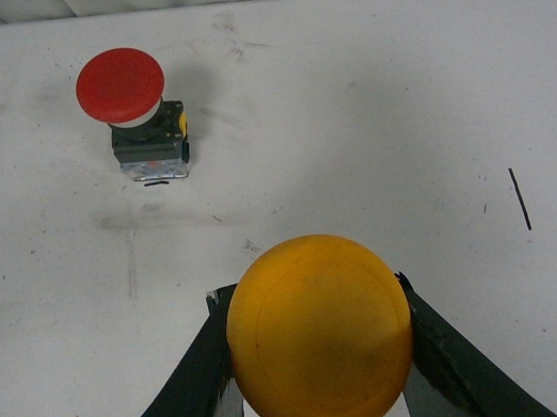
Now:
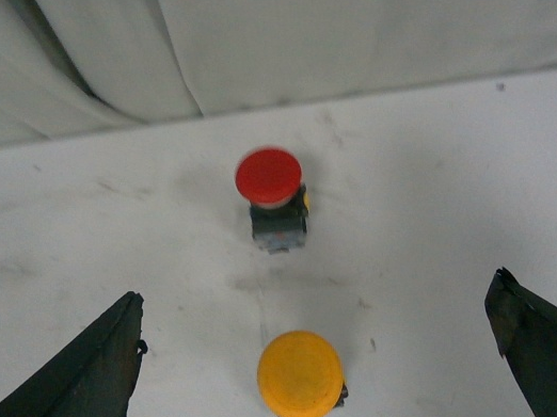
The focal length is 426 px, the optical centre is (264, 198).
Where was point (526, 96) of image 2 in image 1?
[457, 10]
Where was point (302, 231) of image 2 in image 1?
[181, 160]
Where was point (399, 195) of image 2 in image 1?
[304, 120]
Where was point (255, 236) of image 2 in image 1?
[123, 164]
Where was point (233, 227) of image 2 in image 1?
[103, 154]
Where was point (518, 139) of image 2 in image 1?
[442, 59]
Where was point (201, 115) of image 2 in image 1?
[73, 15]
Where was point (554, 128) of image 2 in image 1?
[482, 48]
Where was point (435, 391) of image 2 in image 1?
hidden
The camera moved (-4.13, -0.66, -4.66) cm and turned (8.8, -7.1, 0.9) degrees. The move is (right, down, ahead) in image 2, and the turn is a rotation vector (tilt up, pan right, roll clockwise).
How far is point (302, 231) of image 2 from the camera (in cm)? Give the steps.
In image 1: (181, 160)
Lens distortion: small
Corrected for the turn = (181, 160) rotated by (-8.8, 7.1, -0.9) degrees = (235, 227)
Shift in x = 235 - 302 = -67 px
Pixels from centre = 235 - 264 = -29 px
Depth = (focal length * move right - pixels from centre * move ahead) / shift = (426 * (-4.13) - (-29) * (-4.66)) / (-67) = (-1759.38 - 135.14) / (-67) = -1894.52 / (-67) = 28.3 cm
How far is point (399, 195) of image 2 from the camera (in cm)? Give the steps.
In image 1: (304, 120)
Lens distortion: small
Corrected for the turn = (304, 120) rotated by (-8.8, 7.1, -0.9) degrees = (356, 184)
Shift in x = 356 - 399 = -43 px
Pixels from centre = 356 - 264 = 92 px
Depth = (focal length * move right - pixels from centre * move ahead) / shift = (426 * (-4.13) - 92 * (-4.66)) / (-43) = (-1759.38 - (-428.72)) / (-43) = -1330.66 / (-43) = 30.9 cm
